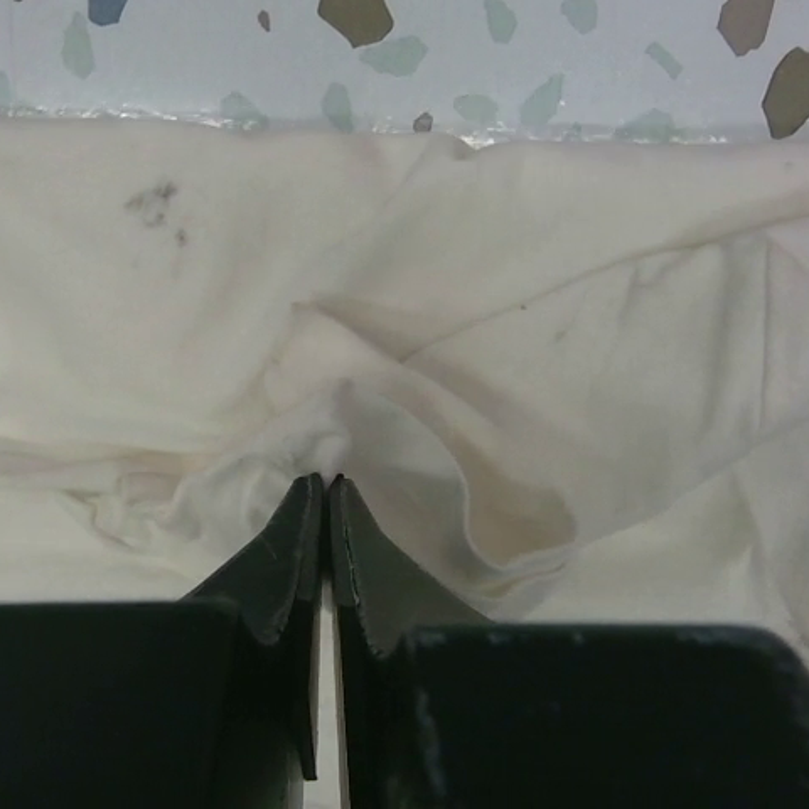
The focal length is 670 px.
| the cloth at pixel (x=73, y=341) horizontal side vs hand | left |
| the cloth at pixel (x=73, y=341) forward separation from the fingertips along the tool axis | 6.3 centimeters |
